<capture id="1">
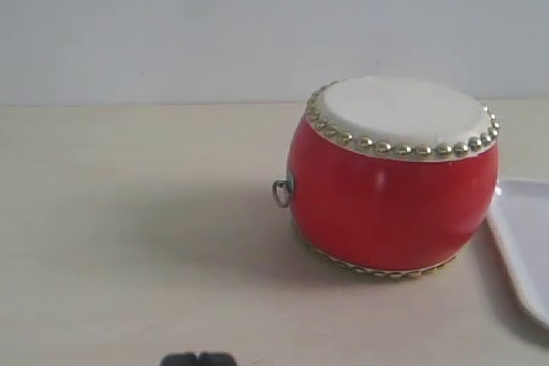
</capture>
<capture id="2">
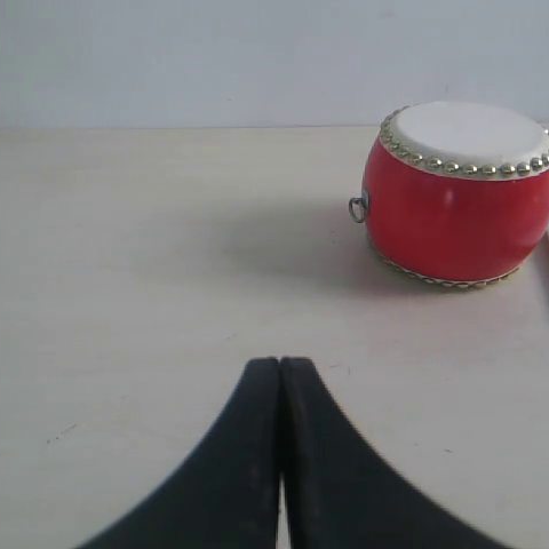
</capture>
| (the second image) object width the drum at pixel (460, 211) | 133 mm. |
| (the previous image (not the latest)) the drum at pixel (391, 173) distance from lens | 369 mm. |
